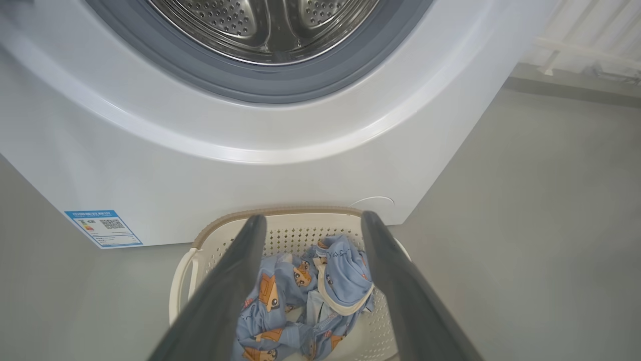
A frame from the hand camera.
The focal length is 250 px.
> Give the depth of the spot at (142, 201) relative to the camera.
331 mm.
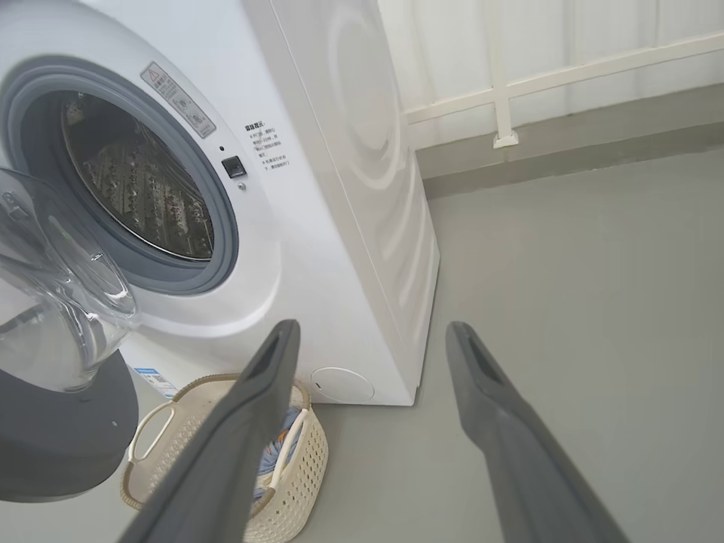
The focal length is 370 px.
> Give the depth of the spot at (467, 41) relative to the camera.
954 mm.
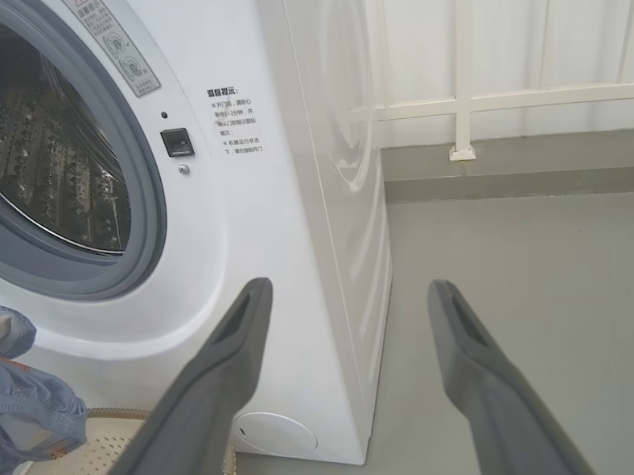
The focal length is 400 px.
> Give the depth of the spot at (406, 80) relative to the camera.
1005 mm.
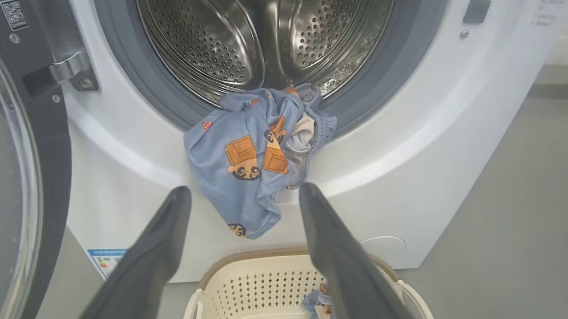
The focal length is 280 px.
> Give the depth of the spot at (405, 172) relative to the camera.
381 mm.
